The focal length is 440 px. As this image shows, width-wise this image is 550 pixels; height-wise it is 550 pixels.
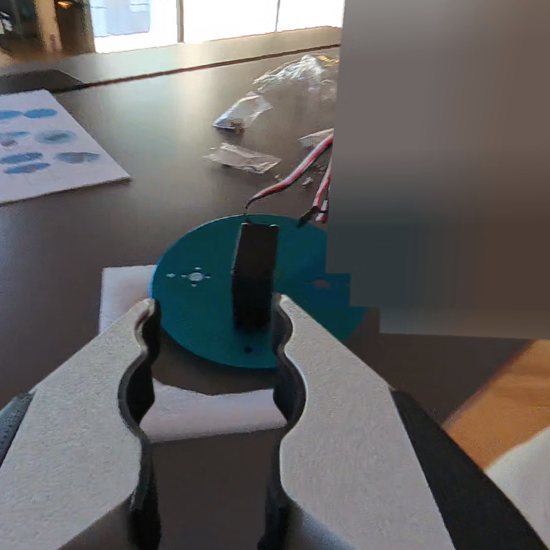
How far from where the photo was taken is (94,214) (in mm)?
331

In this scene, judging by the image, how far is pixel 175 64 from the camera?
723 millimetres

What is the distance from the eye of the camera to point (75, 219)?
321mm

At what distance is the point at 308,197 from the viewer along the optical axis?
388 mm

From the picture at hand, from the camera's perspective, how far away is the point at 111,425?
79mm

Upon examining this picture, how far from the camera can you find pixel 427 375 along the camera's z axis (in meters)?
0.231

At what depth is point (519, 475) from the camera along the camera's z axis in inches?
9.85

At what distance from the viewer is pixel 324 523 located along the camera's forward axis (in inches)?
2.51

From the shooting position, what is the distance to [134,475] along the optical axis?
0.068 meters
